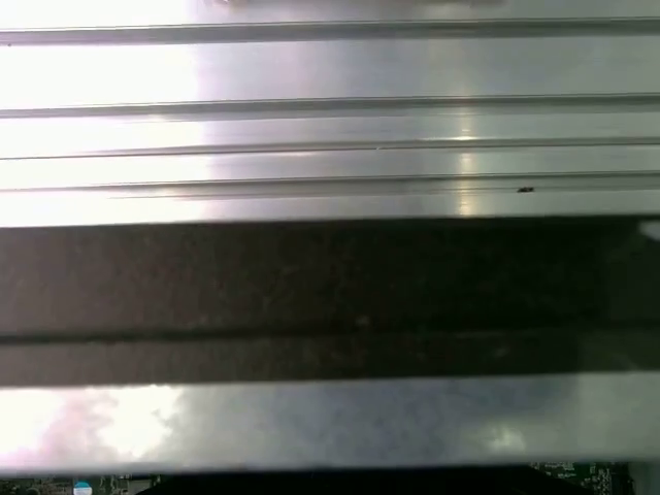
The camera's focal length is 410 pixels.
### Find the depth of the spot at pixel x=166, y=92.
20.7 centimeters

### Is the spot at pixel x=129, y=152 more than 50 centimeters from where the picture was taken? True or false?
false

### Tell me the distance from the viewpoint to the spot at pixel x=553, y=198.
21.5 centimeters

### Quick one: depth of the spot at pixel x=395, y=35?
20.7 centimeters

### How far away does the spot at pixel x=535, y=122 sit from the point where this was shot?
21.1 centimeters

### What's the camera depth reading for the spot at pixel x=17, y=163?
20.9 centimeters

### Quick one: depth of the spot at pixel x=516, y=184?
21.4 centimeters

